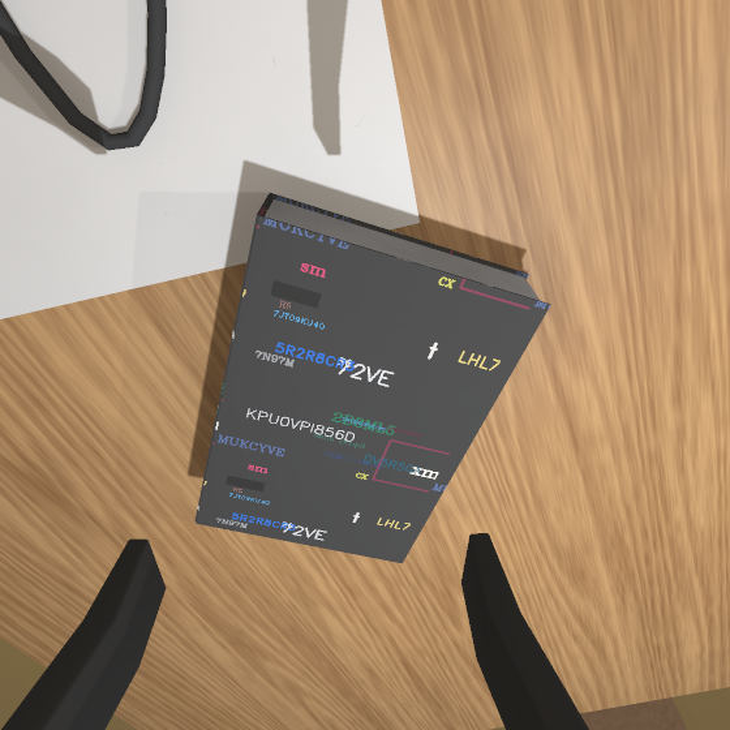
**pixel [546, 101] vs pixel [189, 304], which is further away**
pixel [189, 304]

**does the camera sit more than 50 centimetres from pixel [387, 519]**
no

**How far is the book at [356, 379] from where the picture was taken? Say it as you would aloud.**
twenty-three centimetres

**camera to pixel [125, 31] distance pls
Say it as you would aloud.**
nineteen centimetres

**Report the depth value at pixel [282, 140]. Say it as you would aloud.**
twenty-one centimetres

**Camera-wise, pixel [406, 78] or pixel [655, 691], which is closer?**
pixel [406, 78]

